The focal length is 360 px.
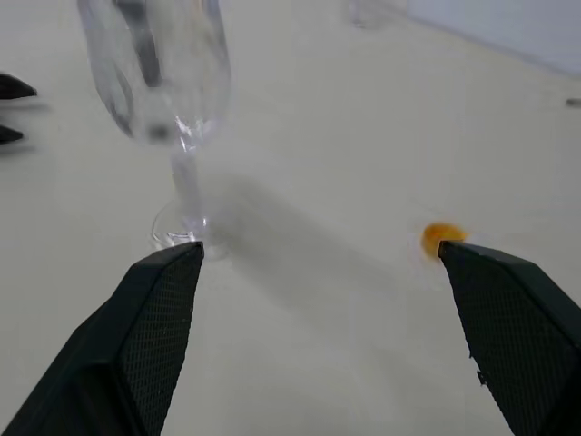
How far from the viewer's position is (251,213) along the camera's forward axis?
0.31 meters

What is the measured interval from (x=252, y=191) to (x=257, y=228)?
0.139 feet

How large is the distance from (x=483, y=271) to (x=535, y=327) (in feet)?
0.06

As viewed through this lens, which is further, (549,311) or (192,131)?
(192,131)

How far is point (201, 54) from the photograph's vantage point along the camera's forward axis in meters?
0.17

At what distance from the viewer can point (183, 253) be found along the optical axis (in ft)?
0.29

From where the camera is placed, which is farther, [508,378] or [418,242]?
[418,242]

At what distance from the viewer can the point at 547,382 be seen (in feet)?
0.20

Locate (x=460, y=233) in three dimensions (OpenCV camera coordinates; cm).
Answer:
(15.3, 1.4, 30.9)

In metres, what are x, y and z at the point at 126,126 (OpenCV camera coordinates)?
(-0.086, -0.050, 0.195)

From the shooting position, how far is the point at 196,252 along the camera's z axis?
0.10 metres

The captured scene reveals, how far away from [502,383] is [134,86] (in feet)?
0.61

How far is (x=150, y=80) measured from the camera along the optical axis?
17.4 centimetres

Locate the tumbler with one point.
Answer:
[368, 12]

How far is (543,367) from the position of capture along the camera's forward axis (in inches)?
2.50

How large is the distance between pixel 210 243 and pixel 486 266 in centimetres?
23.5

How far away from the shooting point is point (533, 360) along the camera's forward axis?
66 millimetres
